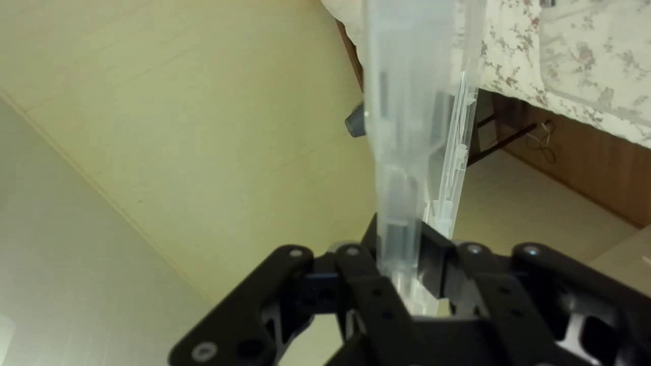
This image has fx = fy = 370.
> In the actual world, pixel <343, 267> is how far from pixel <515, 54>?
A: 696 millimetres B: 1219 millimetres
B
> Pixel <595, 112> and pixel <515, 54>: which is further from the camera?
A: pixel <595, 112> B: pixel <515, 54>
B
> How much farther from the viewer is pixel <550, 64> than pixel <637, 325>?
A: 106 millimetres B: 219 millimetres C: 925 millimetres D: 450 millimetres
C
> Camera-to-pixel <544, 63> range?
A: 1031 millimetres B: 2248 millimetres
A
